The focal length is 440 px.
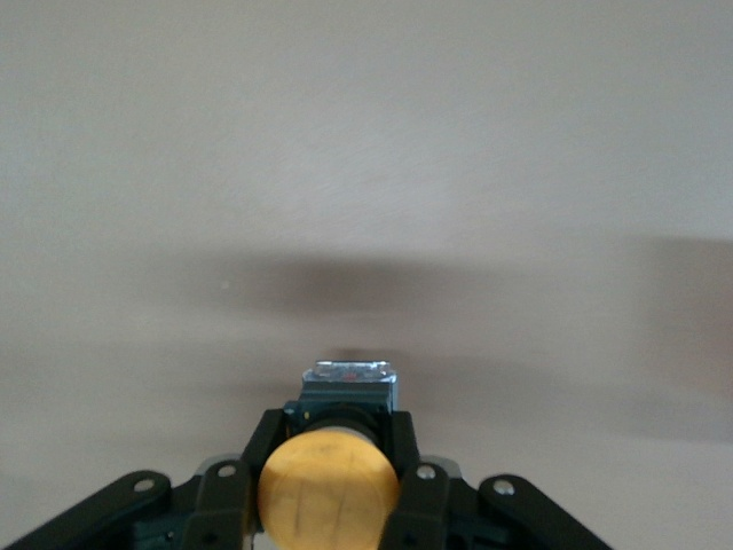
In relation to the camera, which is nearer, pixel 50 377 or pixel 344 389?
pixel 344 389

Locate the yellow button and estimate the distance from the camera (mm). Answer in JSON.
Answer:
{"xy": [328, 486], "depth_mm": 116}

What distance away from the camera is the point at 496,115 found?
0.729 feet

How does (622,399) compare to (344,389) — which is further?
(622,399)

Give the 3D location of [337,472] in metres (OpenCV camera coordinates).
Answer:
(-0.008, 0.051, 0.115)

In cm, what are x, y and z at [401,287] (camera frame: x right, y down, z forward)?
(1.7, 0.5, 23.2)

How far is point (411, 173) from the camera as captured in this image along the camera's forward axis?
225mm

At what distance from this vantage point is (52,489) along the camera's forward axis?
0.796ft

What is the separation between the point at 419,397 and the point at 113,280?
172mm

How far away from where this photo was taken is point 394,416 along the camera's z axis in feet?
0.490

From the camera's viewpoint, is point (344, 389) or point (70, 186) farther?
point (70, 186)

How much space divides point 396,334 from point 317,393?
83 mm

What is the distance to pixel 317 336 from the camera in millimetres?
234

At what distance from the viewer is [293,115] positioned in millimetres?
221

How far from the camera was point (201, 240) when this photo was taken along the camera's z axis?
22.8 centimetres

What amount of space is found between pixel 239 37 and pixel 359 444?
0.655ft

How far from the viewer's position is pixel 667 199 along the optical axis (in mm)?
228

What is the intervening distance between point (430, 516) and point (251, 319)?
16.0 cm
